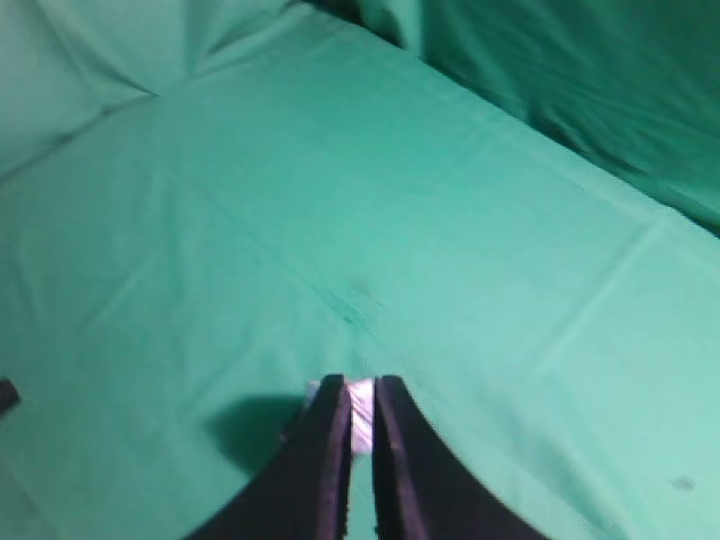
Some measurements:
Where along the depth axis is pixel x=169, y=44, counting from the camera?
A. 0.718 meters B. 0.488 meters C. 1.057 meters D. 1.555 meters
A
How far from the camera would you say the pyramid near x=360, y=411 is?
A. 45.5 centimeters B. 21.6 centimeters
A
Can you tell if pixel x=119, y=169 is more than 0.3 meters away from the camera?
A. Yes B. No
A
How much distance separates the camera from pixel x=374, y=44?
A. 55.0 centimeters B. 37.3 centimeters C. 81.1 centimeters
C
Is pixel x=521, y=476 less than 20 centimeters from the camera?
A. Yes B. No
B
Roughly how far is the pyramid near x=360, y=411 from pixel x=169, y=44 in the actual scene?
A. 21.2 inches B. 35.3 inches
A
